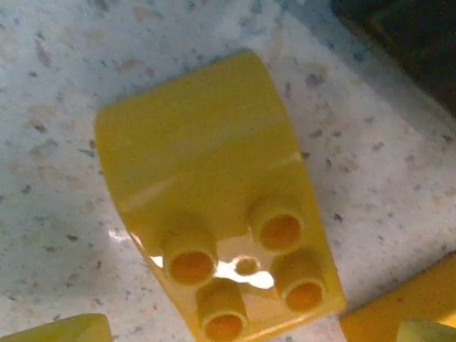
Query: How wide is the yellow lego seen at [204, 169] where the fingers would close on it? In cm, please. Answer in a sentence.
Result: From the image, the width of the yellow lego seen at [204, 169] is estimated at 3.1 cm.
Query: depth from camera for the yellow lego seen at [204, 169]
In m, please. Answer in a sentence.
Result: Looking through the camera, the yellow lego seen at [204, 169] is about 0.070 m away.
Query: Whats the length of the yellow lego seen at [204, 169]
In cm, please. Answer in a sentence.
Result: Judging from the image, the yellow lego seen at [204, 169] is about 5.4 cm long.
